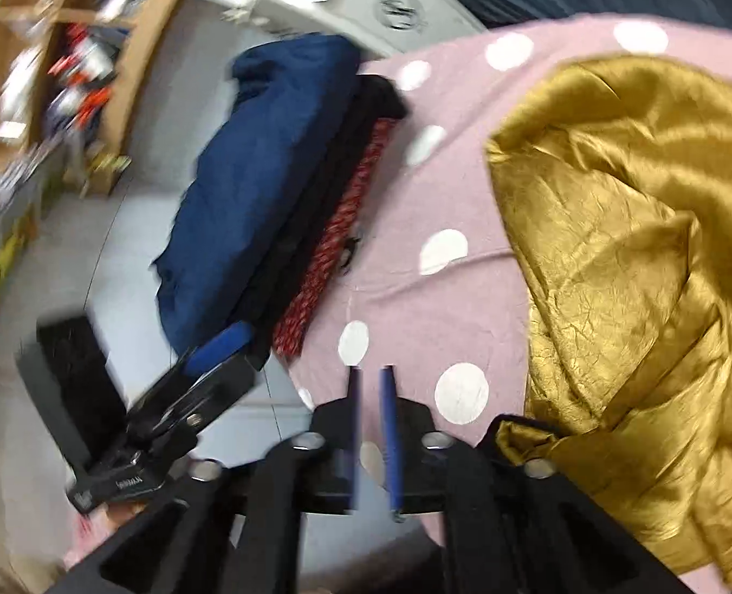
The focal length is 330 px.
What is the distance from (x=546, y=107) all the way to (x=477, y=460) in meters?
0.289

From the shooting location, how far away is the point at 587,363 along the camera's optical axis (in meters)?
0.211

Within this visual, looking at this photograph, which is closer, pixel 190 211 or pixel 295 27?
pixel 190 211

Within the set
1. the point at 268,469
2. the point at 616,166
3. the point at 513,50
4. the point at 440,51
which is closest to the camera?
the point at 268,469

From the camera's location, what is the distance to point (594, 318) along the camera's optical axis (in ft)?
0.698

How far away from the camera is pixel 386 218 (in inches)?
19.62

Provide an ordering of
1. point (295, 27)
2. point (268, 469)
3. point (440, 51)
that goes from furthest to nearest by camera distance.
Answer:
1. point (295, 27)
2. point (440, 51)
3. point (268, 469)

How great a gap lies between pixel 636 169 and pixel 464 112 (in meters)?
0.260

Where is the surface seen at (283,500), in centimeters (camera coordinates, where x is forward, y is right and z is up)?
(6.2, -1.8, -4.5)

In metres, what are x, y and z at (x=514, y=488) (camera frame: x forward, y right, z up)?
(0.067, 0.037, -0.048)

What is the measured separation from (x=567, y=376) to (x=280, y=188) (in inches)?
14.22

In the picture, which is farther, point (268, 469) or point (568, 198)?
point (568, 198)

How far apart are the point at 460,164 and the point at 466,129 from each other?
5.1 centimetres

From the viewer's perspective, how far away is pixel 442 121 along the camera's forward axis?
0.414 meters

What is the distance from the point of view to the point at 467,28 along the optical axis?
783mm

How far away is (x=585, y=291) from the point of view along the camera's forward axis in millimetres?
221

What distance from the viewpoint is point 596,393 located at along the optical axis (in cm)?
20.0

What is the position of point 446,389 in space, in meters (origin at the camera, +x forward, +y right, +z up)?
(0.379, 0.095, -0.110)

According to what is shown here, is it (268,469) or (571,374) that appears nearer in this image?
(268,469)

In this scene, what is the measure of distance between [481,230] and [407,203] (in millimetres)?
138

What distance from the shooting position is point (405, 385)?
43.7cm

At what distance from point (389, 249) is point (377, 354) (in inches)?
6.15

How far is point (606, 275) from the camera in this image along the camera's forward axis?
209 mm
